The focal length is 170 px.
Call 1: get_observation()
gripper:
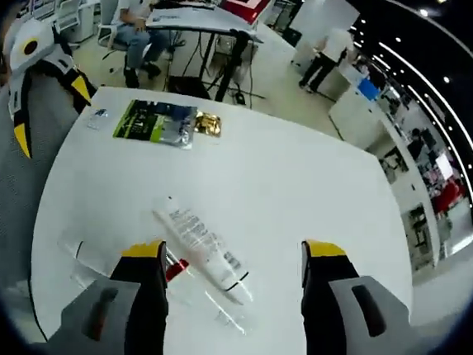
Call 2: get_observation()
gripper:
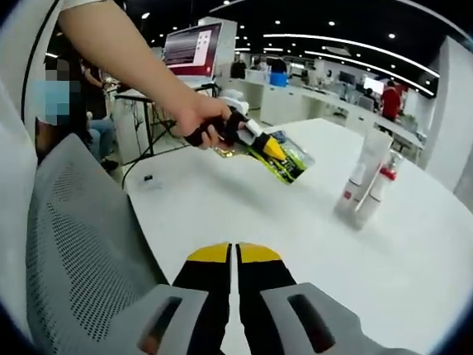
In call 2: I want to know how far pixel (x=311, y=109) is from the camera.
about 2815 millimetres
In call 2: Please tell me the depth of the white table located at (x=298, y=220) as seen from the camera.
about 315 millimetres
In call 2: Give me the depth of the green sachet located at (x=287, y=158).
about 338 millimetres
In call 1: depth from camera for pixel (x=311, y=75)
about 2547 millimetres
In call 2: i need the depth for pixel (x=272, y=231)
about 292 millimetres
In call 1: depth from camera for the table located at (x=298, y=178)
about 375 millimetres
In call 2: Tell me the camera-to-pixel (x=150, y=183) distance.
about 365 millimetres
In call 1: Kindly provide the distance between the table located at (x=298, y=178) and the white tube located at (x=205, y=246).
about 257 millimetres
